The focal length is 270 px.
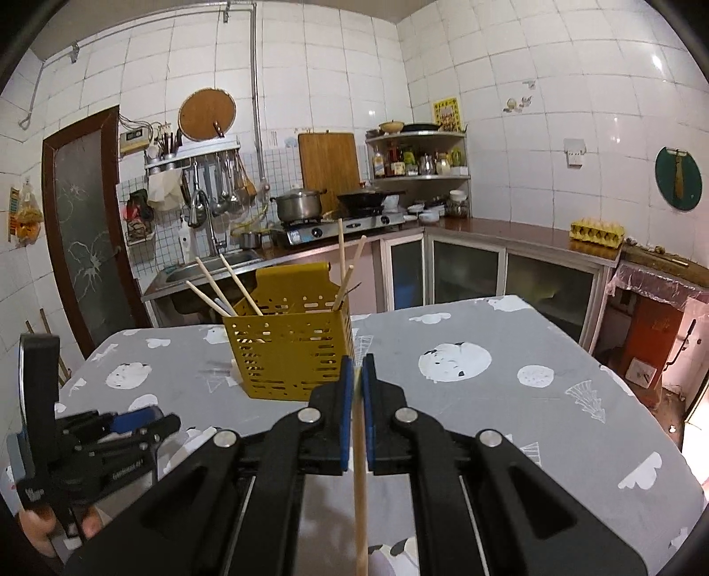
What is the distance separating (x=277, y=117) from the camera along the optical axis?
1.47 m

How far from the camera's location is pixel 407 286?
1635mm

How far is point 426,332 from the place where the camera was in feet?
1.52

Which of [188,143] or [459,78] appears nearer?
[188,143]

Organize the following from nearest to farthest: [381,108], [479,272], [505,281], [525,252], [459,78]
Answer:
1. [525,252]
2. [505,281]
3. [479,272]
4. [459,78]
5. [381,108]

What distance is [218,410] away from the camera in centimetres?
32.2

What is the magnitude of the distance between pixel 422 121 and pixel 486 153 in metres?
0.68

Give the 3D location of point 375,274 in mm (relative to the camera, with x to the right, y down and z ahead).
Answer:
(111, -96, 1538)

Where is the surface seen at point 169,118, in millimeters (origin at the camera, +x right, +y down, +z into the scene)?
(-1125, -1044, 1107)

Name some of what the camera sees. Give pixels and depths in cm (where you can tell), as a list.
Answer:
- egg tray (596, 233)
- wooden chopstick (360, 488)
- stove (332, 226)
- sink (185, 274)
- corner shelf (419, 155): 185.7 cm

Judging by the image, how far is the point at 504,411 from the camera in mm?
271

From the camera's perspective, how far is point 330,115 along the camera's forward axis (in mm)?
1654

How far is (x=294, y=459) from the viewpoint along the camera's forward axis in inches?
2.36

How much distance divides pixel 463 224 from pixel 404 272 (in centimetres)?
47.5

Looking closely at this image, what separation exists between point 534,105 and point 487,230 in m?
0.93

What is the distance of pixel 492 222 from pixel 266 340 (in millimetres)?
1706

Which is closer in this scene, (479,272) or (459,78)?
(479,272)

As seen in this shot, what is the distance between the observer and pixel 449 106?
167.0 centimetres
